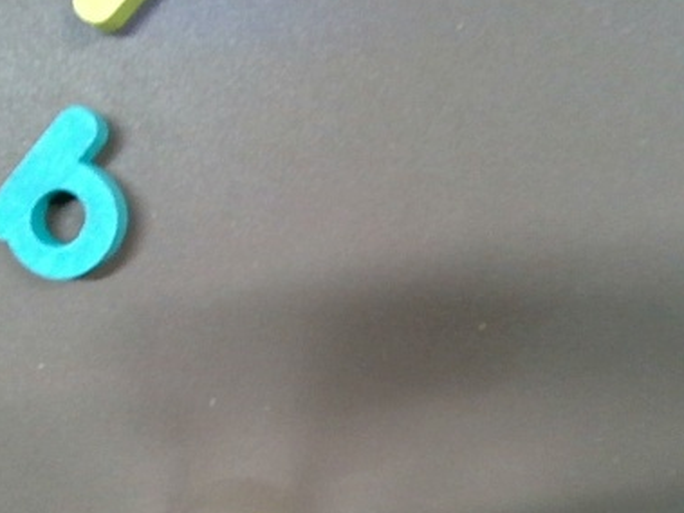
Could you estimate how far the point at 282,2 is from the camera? Around 5.7 inches.
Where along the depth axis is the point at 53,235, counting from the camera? Around 5.7 inches.
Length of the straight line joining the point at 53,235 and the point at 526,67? Around 4.1 inches.
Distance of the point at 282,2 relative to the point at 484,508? Around 4.5 inches.
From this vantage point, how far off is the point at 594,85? Around 5.8 inches.
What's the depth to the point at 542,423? Around 5.9 inches.
